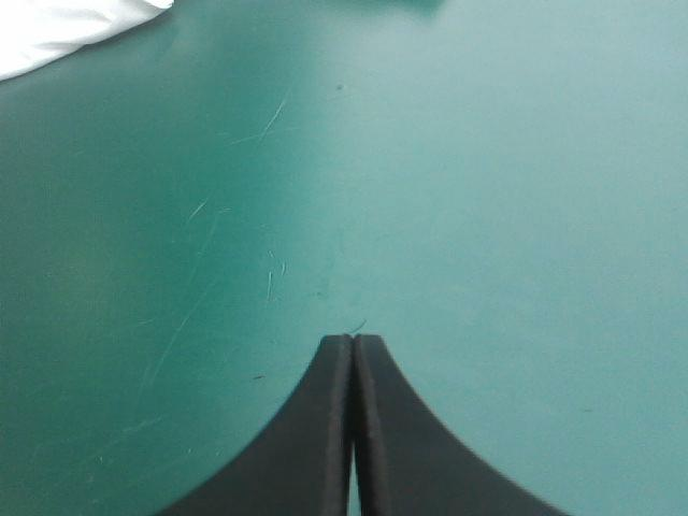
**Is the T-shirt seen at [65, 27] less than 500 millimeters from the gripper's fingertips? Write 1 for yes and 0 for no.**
1

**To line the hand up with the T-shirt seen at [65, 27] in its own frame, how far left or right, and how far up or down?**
left 179 millimeters, up 75 millimeters

